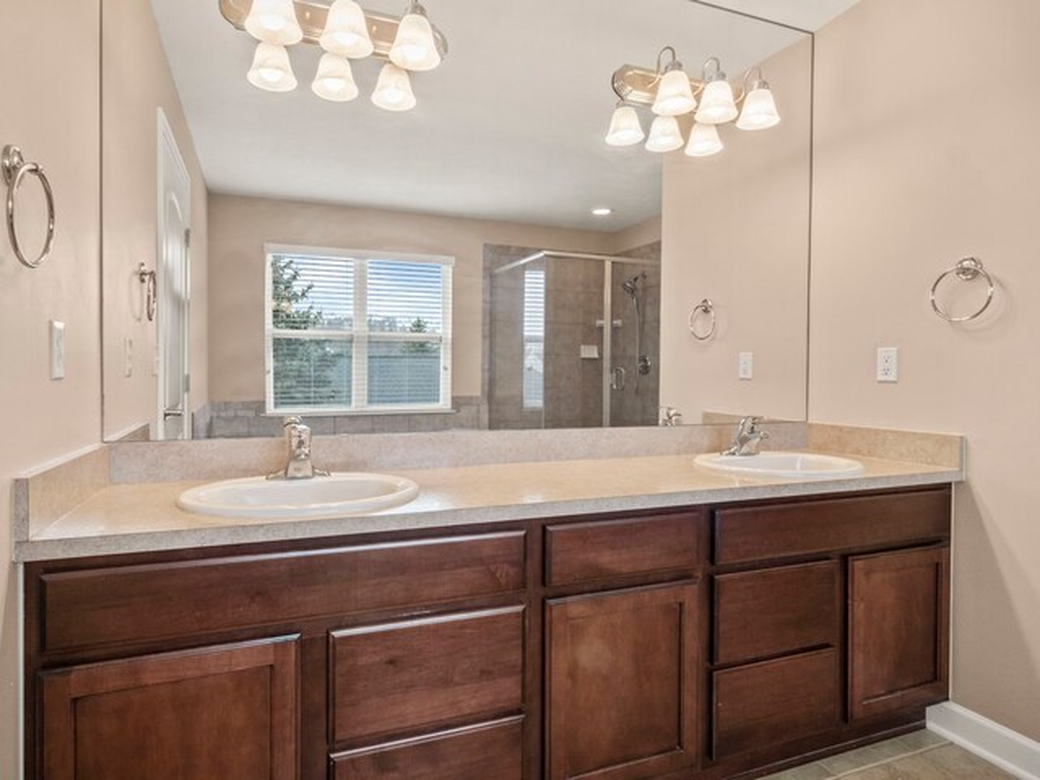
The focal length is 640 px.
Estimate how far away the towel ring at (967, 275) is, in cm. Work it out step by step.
Edge pixels: (934, 312), (990, 274)
Real size ≈ 20.5 cm
Apparent size = √((990 - 934)² + (312 - 274)²) = 68 px
Depth = focal length · real size / apparent size = 640 · 20.5 / 68 = 192.9 cm
